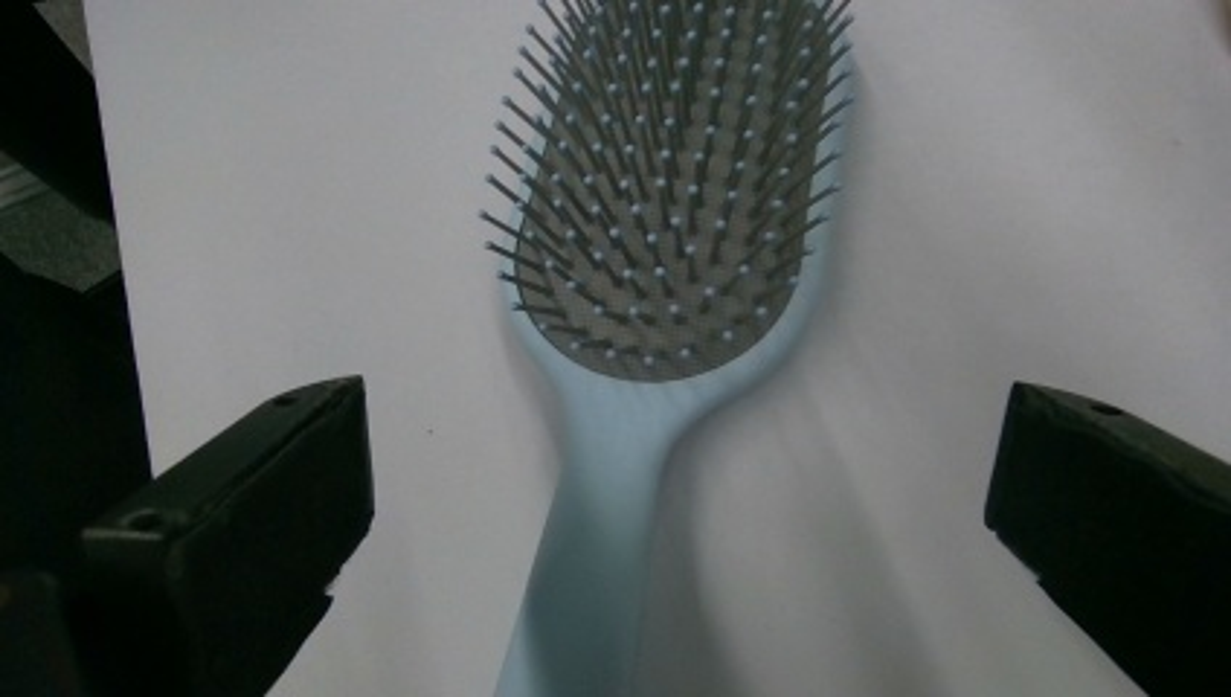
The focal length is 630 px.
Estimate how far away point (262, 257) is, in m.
0.174
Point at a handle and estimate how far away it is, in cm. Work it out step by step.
Pixel: (570, 660)
Opposite edges: (539, 549), (645, 567)
Span in the image = √((645 − 539)² + (567 − 549)²) = 108 px
Actual span ≈ 2.1 cm
Distance = focal length × actual span ÷ span in the image = 630 × 2.1 ÷ 108 = 12.2 cm
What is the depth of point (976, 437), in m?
0.131
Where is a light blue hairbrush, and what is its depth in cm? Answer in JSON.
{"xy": [669, 161], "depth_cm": 13.0}
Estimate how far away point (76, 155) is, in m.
0.362
